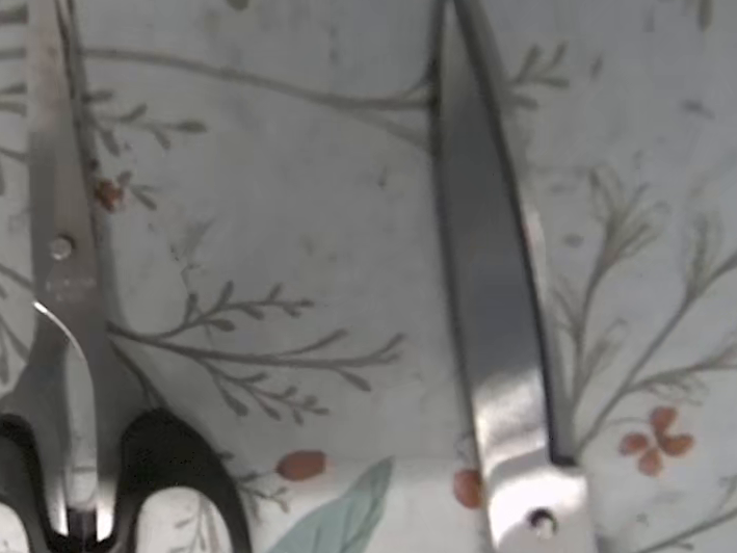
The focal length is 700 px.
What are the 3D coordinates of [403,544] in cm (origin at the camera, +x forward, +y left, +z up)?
(13.4, -0.6, -4.6)

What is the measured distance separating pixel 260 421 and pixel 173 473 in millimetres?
17

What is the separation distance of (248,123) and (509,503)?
0.247 ft

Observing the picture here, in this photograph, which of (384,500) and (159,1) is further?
(384,500)

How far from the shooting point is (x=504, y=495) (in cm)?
13.2

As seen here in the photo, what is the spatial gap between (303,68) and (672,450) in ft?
0.304

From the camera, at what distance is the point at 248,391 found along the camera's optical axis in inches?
4.60

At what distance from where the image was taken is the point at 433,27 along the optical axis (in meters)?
0.116

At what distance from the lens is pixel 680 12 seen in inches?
5.07

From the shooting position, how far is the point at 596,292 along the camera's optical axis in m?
0.135

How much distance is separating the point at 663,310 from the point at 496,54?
2.02 inches

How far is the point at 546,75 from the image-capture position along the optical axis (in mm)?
124

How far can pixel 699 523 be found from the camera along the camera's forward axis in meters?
0.153

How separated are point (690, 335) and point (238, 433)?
0.254ft

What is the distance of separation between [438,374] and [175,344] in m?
0.045

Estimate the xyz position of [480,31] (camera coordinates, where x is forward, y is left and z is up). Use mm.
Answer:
(117, -14, 32)

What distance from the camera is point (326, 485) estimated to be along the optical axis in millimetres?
126

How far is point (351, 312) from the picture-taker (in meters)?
0.121

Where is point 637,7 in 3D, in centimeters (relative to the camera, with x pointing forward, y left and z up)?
(12.6, -3.5, 3.5)

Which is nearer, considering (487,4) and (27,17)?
(27,17)
